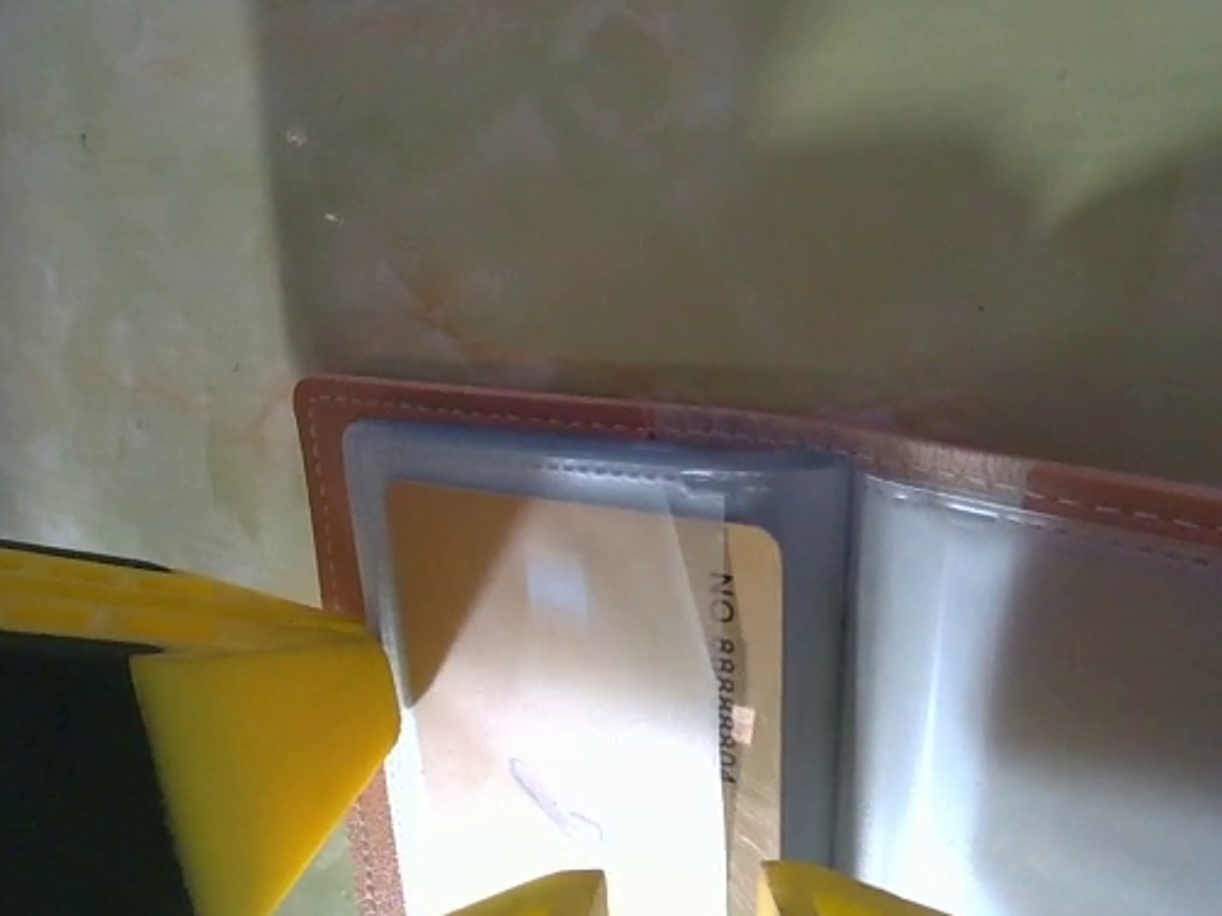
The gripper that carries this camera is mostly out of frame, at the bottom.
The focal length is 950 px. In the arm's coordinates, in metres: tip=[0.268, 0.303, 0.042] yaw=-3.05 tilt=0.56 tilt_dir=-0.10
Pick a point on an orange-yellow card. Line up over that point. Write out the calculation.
Orange-yellow card: pixel (562, 662)
Spot straight below the gripper: (757, 824)
Offset right in the image ≈ -0.027 m
Offset up in the image ≈ 0.015 m
Image right, in the arm's axes = (cos(yaw), sin(yaw)) = (cos(-3.05), sin(-3.05)) = (-0.996, -0.091)
Image up, in the arm's axes = (-sin(yaw), cos(yaw)) = (0.091, -0.996)
Move = offset right * image right + offset up * image up = -0.027 * (-0.996, -0.091) + 0.015 * (0.091, -0.996) = (0.028, -0.012) m
Target = tip + move = (0.268, 0.303) + (0.028, -0.012) = (0.296, 0.291) m
Length of the move = sqrt(0.028^2 + (-0.012)^2) = 0.030 m
Lined up before the move (within 0.02 m)? 0.030 >= 0.02, so no
